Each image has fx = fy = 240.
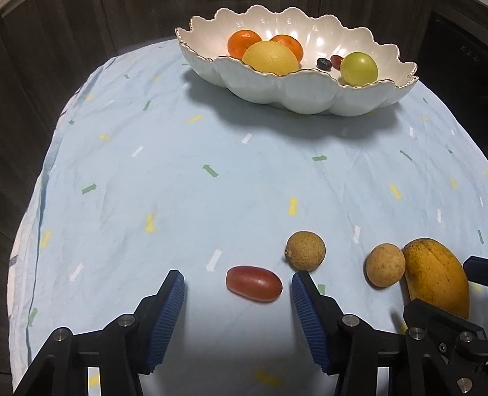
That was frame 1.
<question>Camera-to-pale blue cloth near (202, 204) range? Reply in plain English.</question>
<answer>6.2 inches, roughly.</answer>
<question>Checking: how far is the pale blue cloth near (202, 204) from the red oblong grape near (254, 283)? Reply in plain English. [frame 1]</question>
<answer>About 2.6 inches.</answer>
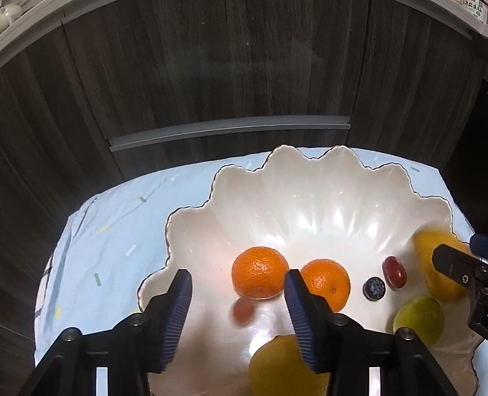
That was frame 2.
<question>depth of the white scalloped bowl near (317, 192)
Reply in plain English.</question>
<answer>I'd say 8.8 inches.</answer>
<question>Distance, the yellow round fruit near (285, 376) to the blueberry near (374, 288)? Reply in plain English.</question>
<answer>Looks like 4.6 inches.</answer>
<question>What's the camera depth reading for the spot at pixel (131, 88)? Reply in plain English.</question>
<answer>Around 15.7 inches.</answer>
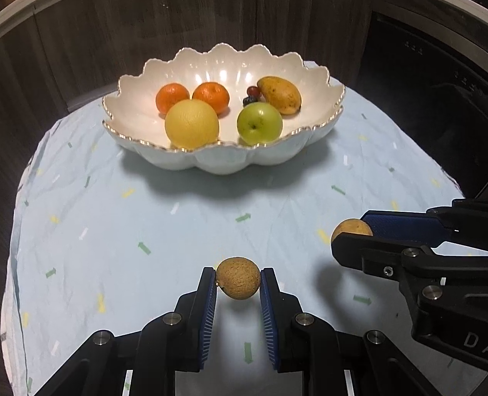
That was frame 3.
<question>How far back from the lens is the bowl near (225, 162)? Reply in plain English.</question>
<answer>Looks like 7.1 inches.</answer>
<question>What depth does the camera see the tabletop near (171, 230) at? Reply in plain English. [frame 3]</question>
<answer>About 7.6 inches.</answer>
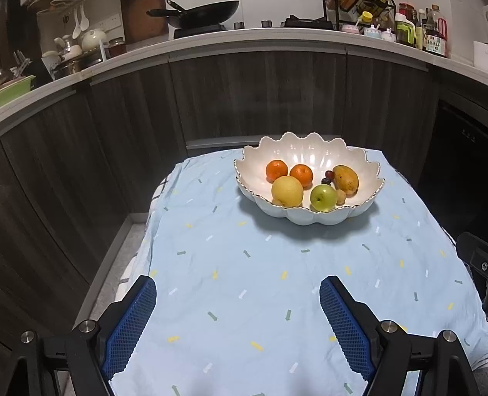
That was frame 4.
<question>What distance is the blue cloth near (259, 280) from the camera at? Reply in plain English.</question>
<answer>Estimated at 12.0 inches.</answer>
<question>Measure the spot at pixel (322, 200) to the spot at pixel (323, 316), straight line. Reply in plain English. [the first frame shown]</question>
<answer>It's about 3.8 inches.</answer>
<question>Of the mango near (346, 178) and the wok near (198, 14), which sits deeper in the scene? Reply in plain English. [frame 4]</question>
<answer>The more distant is the wok.</answer>
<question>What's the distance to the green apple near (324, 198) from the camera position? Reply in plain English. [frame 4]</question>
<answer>Its depth is about 14.7 inches.</answer>
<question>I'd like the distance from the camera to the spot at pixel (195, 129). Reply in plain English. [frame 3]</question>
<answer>8.4 inches or so.</answer>
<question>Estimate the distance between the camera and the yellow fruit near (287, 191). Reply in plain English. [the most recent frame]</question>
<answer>I'd say 15.1 inches.</answer>
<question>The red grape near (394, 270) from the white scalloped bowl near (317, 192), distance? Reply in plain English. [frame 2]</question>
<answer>approx 4.2 inches</answer>
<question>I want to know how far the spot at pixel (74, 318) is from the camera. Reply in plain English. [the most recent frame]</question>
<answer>The depth is 23.6 inches.</answer>
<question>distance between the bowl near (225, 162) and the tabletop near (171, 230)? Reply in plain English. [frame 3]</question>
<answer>roughly 2.9 inches</answer>
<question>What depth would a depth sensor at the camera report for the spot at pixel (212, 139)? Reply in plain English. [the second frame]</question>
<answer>20.1 inches, roughly.</answer>
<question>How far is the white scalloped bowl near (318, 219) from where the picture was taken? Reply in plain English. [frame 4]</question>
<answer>13.3 inches or so.</answer>
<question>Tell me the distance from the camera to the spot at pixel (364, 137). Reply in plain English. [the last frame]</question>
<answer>Around 30.9 inches.</answer>
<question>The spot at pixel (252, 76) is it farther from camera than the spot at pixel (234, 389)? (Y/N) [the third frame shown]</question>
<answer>Y.</answer>
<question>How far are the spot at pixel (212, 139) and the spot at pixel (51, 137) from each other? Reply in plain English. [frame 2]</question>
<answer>Close to 16.5 inches.</answer>
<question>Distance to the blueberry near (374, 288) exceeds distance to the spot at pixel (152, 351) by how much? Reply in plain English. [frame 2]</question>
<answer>About 4.4 inches.</answer>
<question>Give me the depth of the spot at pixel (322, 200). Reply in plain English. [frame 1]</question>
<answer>I'd estimate 6.3 inches.</answer>
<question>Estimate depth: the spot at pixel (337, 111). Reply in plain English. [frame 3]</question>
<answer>About 7.7 inches.</answer>
